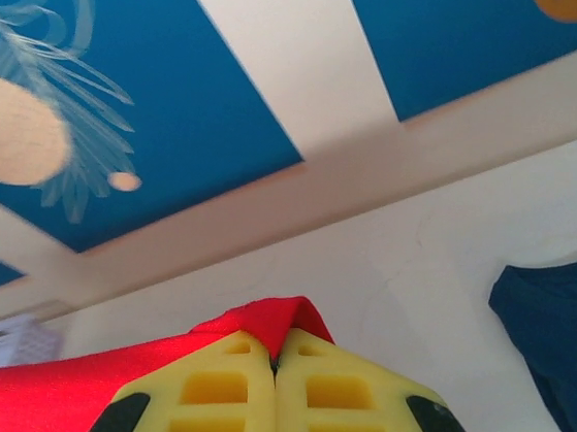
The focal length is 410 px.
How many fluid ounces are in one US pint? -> 16 US fluid ounces
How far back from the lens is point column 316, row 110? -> 46.5 centimeters
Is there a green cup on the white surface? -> No, there is no green cup in view.
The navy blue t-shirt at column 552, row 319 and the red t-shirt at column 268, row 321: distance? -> 38.5 centimeters
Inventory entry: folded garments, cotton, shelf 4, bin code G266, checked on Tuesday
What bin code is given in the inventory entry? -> G266
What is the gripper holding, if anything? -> It is holding a piece of red cloth.
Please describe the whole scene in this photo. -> A yellow gripper with two fingers is at the bottom, pinching a piece of bright red cloth over a white surface. A dark blue piece of cloth lies at the right edge, and part of a pale, basket-like object shows at the left. Across the top are blue panels separated by pale strips, with light feathery lines and peach-coloured round shapes on the blue.
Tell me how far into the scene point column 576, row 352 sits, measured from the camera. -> 35.5 centimeters
